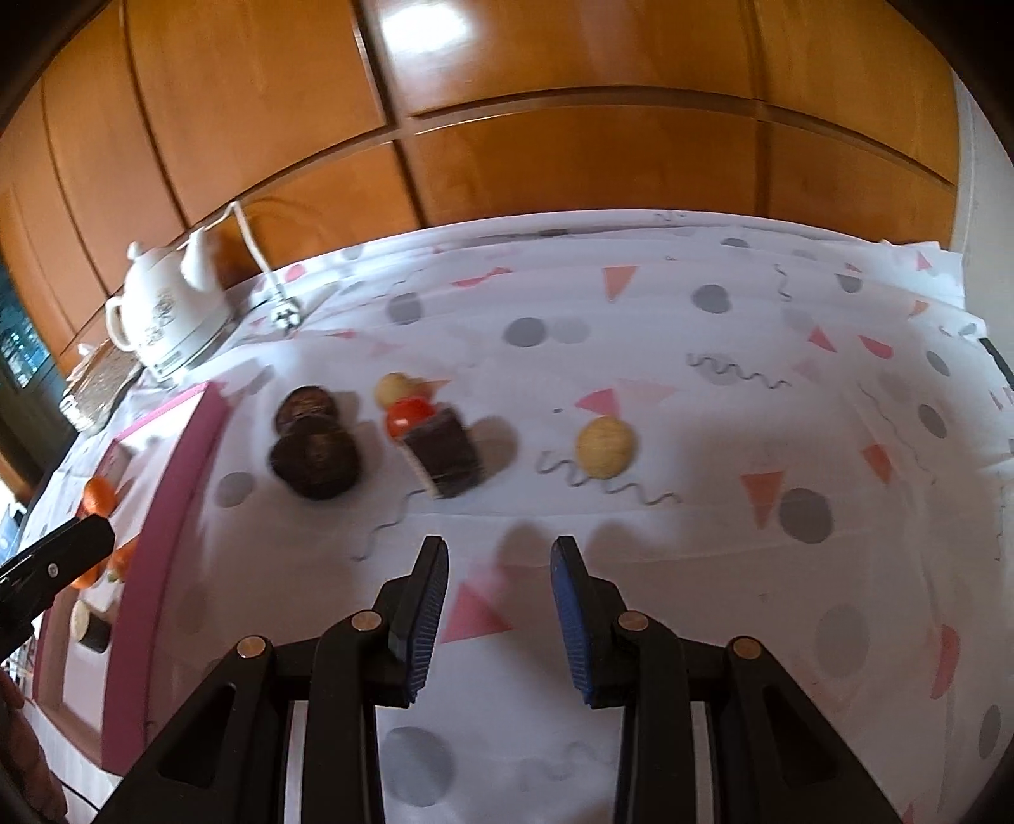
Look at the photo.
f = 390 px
Prompt: To grasp the small tan round fruit at <607, 444>, what opening width is needed (millimeters)? Number only.
Response: 28

